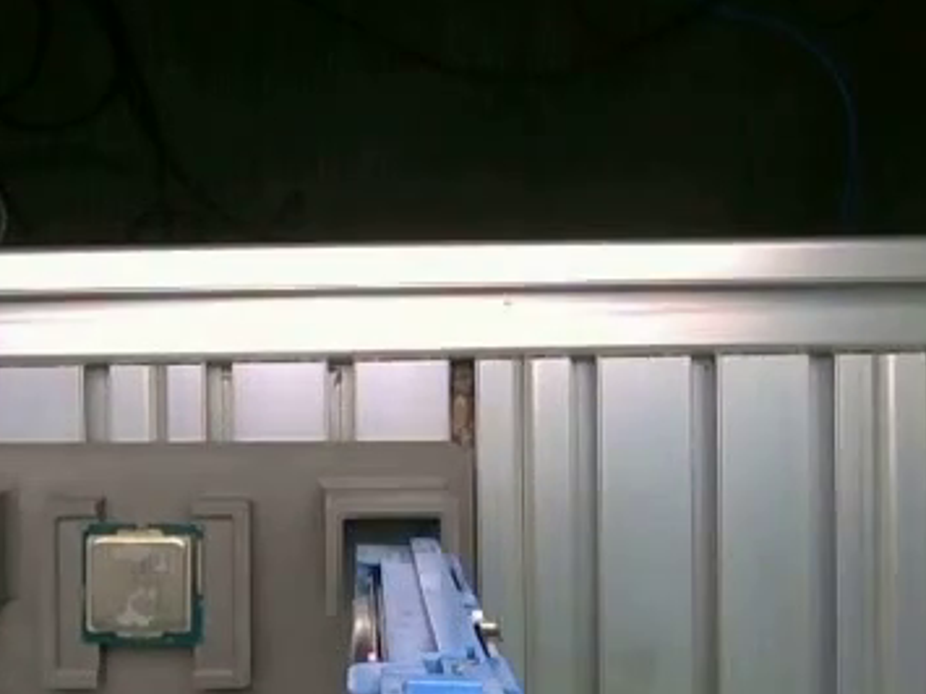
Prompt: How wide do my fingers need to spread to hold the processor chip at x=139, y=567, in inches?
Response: Something like 1.3 in.

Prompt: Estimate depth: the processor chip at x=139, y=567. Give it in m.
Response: Close to 0.314 m.

